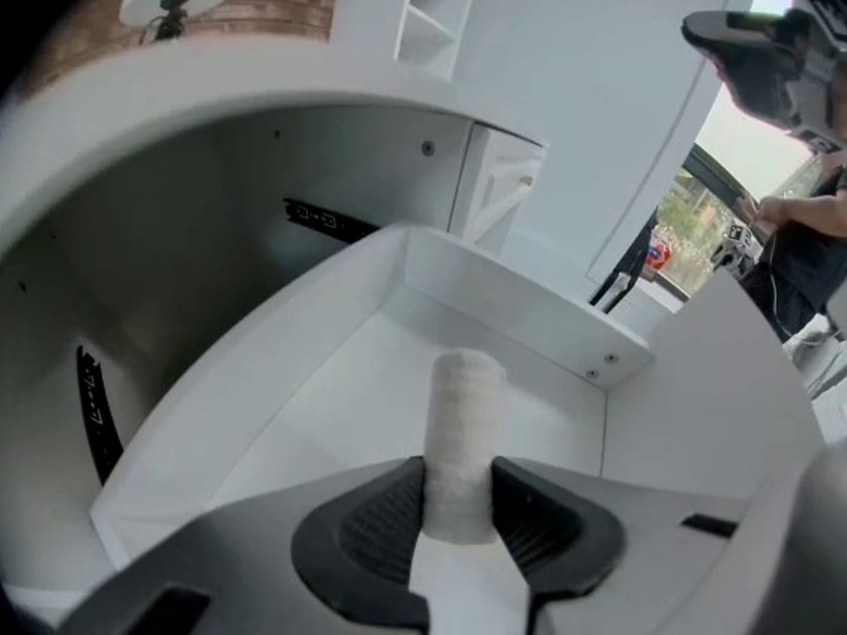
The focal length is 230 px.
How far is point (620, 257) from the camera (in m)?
0.85
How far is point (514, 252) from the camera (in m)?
1.06
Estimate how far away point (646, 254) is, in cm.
83.3
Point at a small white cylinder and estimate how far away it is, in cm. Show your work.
Pixel: (464, 413)
Endpoints: (423, 443), (492, 448)
Size in pixels = √((492 − 423)² + (448 − 443)²) = 69 px
Real size ≈ 3.4 cm
Distance from the camera = focal length × real size ÷ size in pixels = 230 × 3.4 ÷ 69 = 11.3 cm
